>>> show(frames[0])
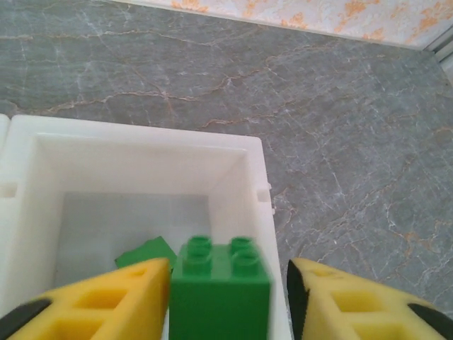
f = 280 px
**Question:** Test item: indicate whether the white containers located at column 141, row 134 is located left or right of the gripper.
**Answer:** Left, that's it.

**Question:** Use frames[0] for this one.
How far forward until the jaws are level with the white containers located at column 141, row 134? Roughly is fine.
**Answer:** The white containers located at column 141, row 134 is 6 cm ahead.

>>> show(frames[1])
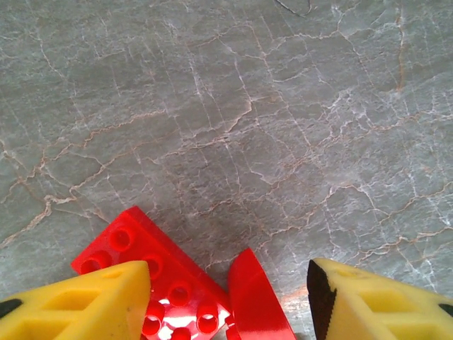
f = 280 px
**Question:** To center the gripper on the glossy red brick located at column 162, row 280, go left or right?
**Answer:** Confirmed: left.

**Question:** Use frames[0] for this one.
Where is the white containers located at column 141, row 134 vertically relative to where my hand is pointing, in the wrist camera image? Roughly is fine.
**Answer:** 3 cm up.

